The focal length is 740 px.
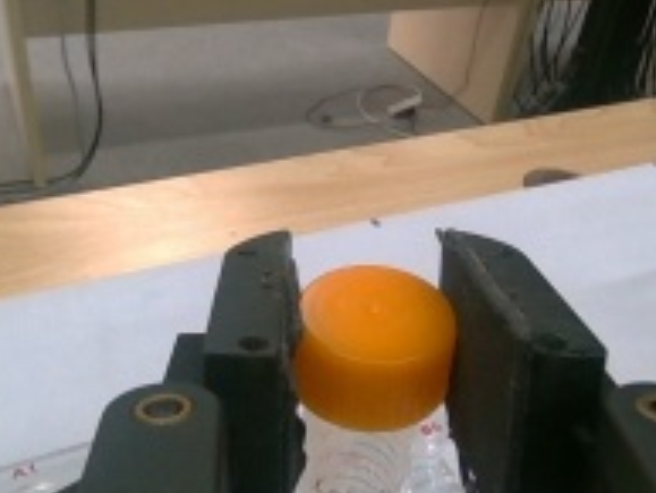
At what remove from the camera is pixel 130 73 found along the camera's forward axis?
2.040 meters

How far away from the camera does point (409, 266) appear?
0.356 meters

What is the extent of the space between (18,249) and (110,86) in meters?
1.693

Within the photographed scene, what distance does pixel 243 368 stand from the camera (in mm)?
74

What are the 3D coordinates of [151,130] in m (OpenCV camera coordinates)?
(-0.428, -0.279, 1.778)

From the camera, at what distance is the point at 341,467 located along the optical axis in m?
0.094

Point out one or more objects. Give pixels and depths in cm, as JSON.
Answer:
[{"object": "orange-capped tube", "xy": [375, 334], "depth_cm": 9.0}]

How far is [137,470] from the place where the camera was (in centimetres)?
5.9

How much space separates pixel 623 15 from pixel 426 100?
69.2 cm

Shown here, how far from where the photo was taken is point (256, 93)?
78.99 inches

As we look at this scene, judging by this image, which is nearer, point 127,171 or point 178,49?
point 127,171

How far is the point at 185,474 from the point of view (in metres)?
0.059

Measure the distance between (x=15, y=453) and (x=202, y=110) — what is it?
1710 millimetres

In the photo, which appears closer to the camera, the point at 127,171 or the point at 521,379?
the point at 521,379

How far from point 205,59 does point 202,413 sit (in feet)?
7.188

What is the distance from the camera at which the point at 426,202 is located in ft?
1.449

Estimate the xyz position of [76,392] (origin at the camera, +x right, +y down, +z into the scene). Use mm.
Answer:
(-95, 55, 272)
